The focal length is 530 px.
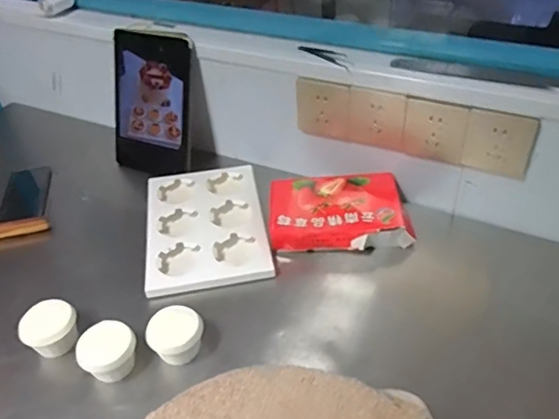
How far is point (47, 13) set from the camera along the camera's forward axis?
36.84 inches

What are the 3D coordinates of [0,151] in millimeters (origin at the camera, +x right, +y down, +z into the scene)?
(-590, -123, 1111)

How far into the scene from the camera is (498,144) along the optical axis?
714 mm

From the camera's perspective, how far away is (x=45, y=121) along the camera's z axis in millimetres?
1152

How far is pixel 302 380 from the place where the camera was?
0.474 m

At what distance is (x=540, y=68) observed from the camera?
0.685m

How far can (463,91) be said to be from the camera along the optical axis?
27.63 inches

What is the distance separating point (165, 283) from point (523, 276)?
536 millimetres

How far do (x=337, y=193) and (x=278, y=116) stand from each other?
8.39 inches

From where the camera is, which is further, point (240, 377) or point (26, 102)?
point (26, 102)

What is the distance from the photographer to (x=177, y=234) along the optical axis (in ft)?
2.689

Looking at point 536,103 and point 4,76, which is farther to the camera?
point 4,76

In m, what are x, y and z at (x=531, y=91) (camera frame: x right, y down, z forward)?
(0.322, -0.151, 0.672)

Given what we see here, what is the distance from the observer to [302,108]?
0.816m

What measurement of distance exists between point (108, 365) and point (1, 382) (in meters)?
0.159

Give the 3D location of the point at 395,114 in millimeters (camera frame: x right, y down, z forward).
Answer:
(165, -135, 749)

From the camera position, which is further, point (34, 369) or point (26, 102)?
point (26, 102)

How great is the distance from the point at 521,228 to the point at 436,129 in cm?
20.5

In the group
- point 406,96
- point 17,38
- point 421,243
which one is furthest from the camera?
point 17,38

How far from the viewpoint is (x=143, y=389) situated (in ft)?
2.113

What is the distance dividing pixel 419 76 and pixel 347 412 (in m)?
0.470

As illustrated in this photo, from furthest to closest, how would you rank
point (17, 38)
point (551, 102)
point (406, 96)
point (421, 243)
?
point (17, 38) > point (421, 243) > point (406, 96) > point (551, 102)

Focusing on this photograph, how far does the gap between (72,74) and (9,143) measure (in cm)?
20.8
